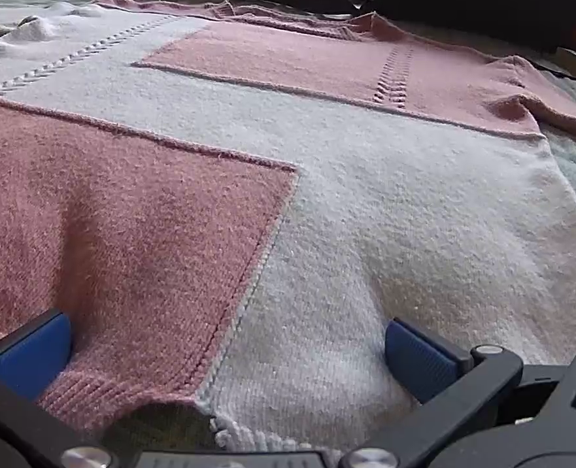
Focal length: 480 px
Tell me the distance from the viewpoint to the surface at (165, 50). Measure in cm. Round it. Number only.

34

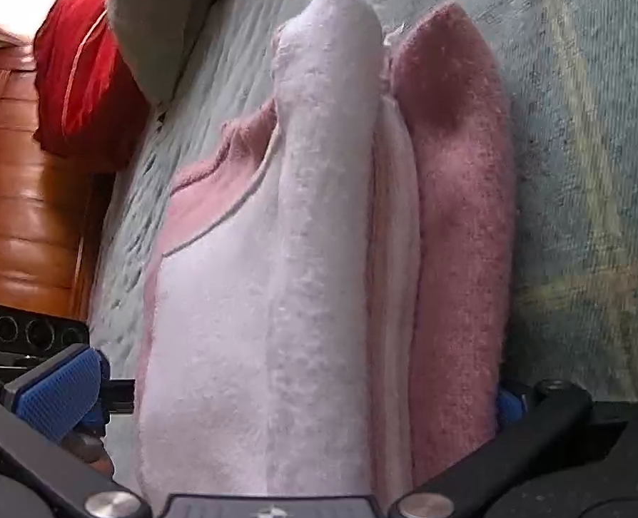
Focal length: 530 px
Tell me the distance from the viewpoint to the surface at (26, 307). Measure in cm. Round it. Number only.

134

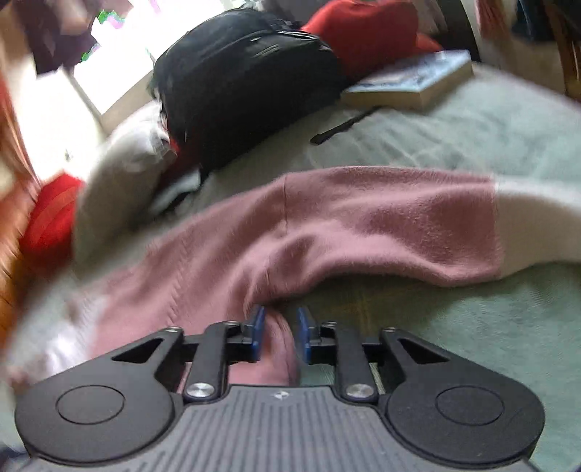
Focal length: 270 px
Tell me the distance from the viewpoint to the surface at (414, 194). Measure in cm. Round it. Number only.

17

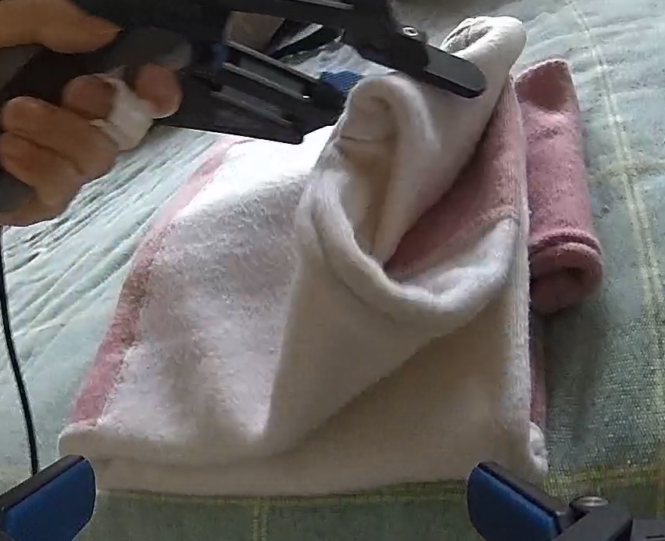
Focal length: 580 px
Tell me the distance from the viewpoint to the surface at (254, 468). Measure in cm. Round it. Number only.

20

